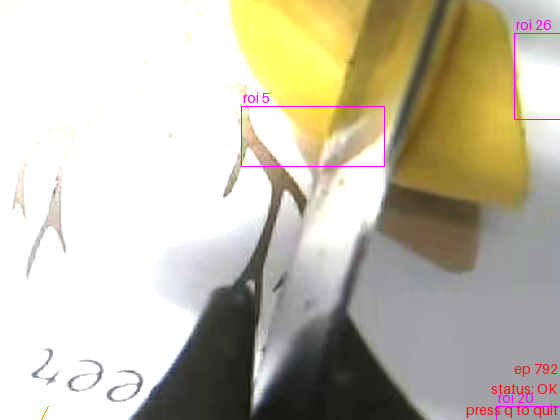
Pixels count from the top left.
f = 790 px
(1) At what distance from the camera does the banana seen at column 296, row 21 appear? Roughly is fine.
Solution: 14 cm
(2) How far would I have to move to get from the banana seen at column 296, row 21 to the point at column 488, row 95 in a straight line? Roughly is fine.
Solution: 4 cm
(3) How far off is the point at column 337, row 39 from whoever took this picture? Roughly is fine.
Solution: 14 cm
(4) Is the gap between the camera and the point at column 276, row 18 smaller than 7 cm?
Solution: no
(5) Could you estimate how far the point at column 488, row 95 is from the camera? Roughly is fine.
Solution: 14 cm
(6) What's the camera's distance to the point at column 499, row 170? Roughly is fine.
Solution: 14 cm
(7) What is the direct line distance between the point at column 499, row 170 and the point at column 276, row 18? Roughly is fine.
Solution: 5 cm
